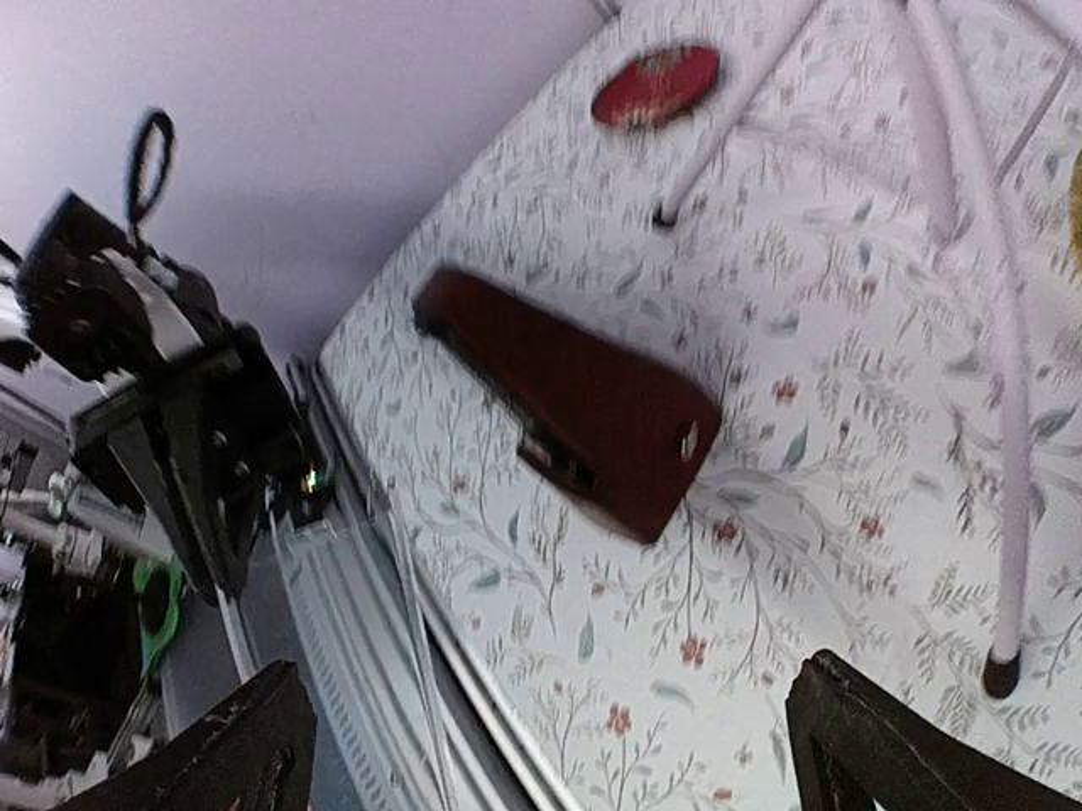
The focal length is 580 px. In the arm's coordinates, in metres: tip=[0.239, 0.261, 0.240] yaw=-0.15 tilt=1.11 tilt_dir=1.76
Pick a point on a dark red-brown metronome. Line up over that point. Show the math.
Dark red-brown metronome: at (585, 406)
Where the gripper would land: (805, 693)
Error right in the picture ~ -0.059 m
Error up in the picture ~ 0.145 m
Picture right, in the arm's axes = (cos(yaw), sin(yaw)) = (cos(-0.15), sin(-0.15)) = (0.989, -0.149)
Picture up, in the arm's axes = (-sin(yaw), cos(yaw)) = (0.149, 0.989)
Move = error right * picture right + error up * picture up = -0.059 * (0.989, -0.149) + 0.145 * (0.149, 0.989) = (-0.037, 0.152) m
Target = tip + move = (0.239, 0.261) + (-0.037, 0.152) = (0.202, 0.413) m
Distance to move = sqrt((-0.037)**2 + 0.152**2) = 0.156 m
Lined up to begin with (within 0.02 m)? 0.156 >= 0.02, so no
